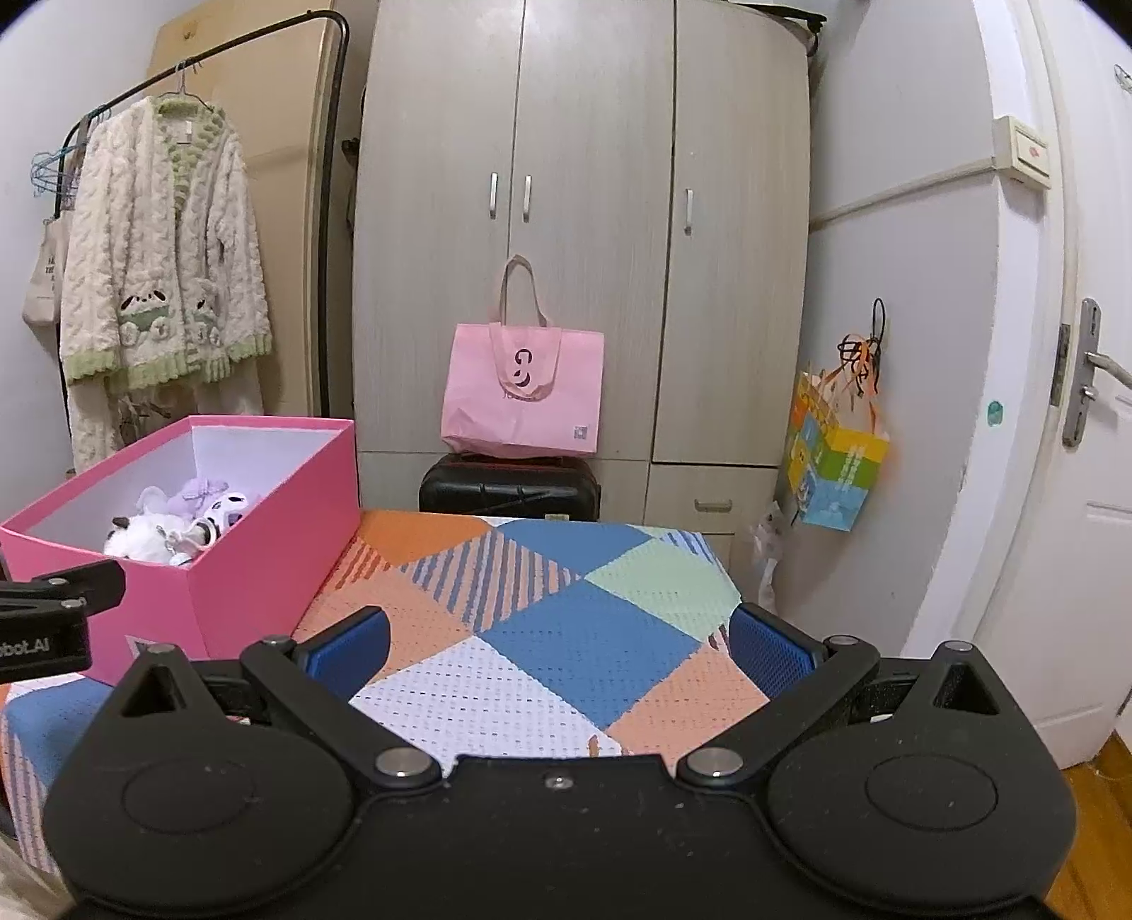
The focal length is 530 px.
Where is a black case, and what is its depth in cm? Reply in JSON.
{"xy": [509, 489], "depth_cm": 102.4}
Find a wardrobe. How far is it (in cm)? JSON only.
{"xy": [580, 213], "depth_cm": 103.4}
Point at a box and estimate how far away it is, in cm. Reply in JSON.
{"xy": [233, 560], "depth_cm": 25.9}
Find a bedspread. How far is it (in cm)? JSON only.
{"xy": [566, 623], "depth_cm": 39.1}
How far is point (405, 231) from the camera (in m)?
1.030
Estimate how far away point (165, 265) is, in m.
0.786
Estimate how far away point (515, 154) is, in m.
0.978
